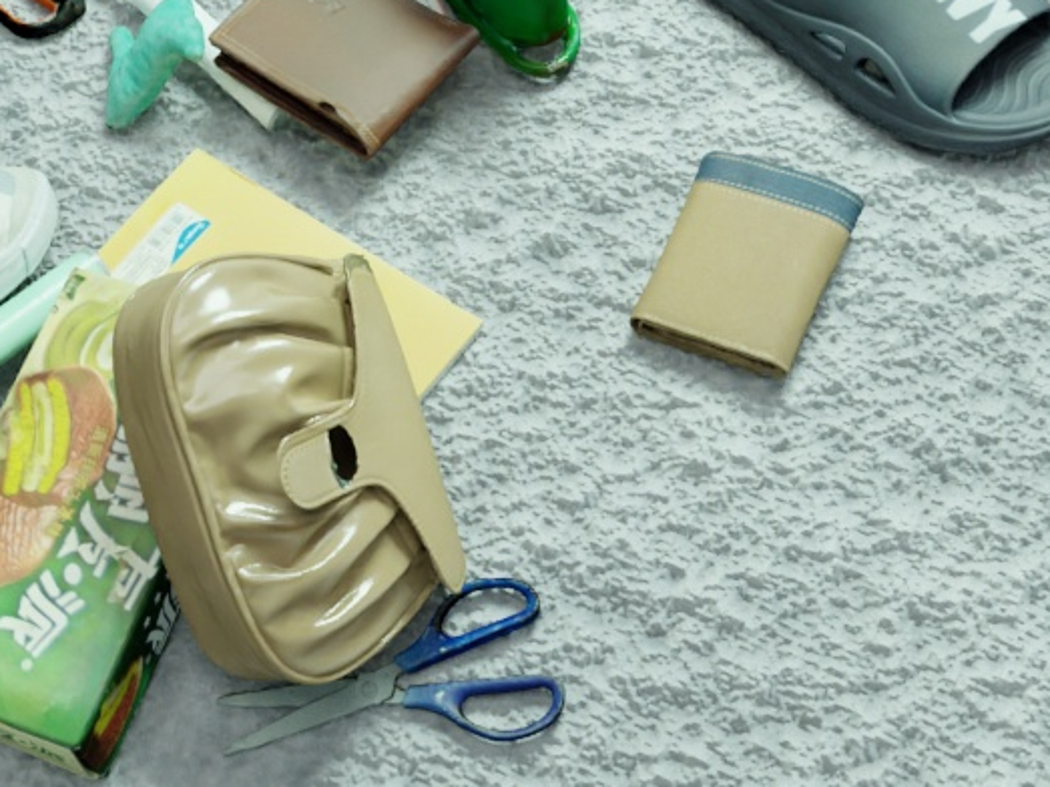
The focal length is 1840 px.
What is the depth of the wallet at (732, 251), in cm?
97.4
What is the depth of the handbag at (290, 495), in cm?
86.8
